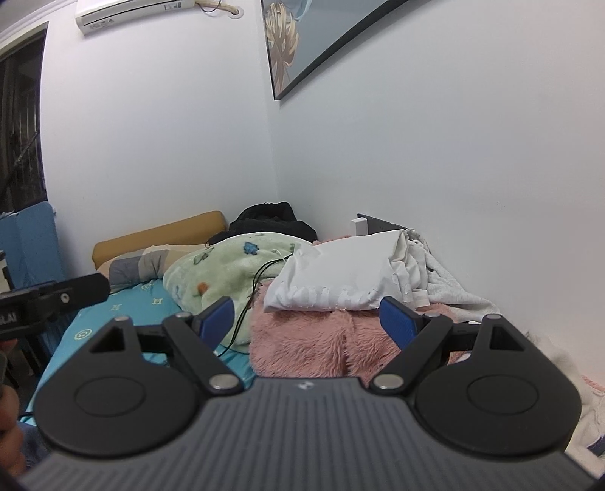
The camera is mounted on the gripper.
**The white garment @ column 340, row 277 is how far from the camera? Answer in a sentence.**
From the viewpoint of this photo, the white garment @ column 340, row 277 is 42.3 cm away.

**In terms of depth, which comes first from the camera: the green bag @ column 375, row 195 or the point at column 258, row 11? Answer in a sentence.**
I can't spot any green bag.

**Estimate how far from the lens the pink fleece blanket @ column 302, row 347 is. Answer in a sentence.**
Relative to the camera, the pink fleece blanket @ column 302, row 347 sits at a depth of 38.2 cm.

